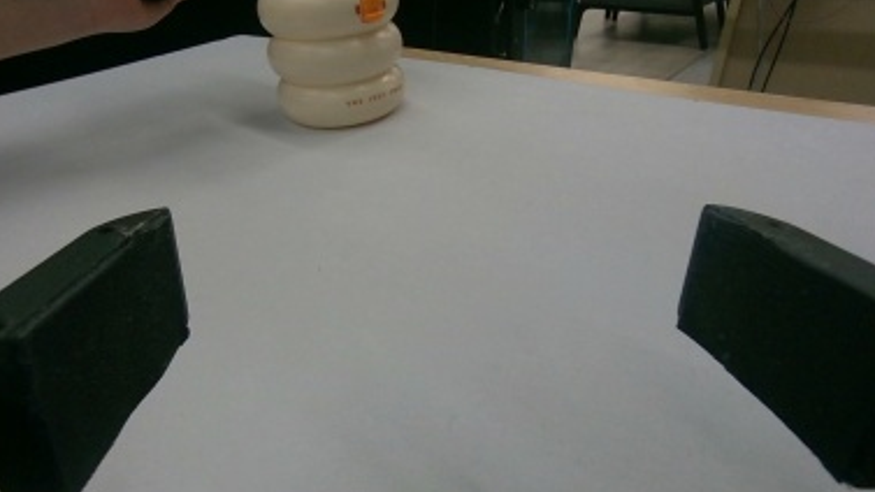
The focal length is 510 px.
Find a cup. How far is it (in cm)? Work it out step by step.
Location: (337, 42)
Endpoints: (267, 52), (399, 45)
Apparent size = √((399 - 267)² + (52 - 45)²) = 132 px
Real size ≈ 9.7 cm
Depth = focal length · real size / apparent size = 510 · 9.7 / 132 = 37.5 cm
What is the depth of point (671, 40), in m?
3.097
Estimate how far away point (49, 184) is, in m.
0.347
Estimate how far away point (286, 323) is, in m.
0.209
